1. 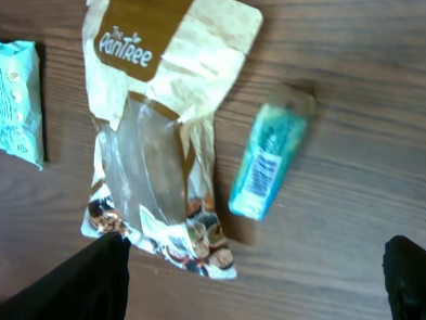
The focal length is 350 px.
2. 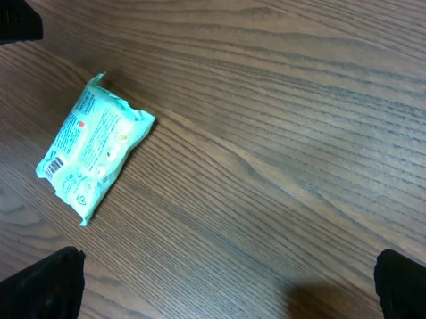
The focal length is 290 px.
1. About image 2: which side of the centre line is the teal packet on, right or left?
left
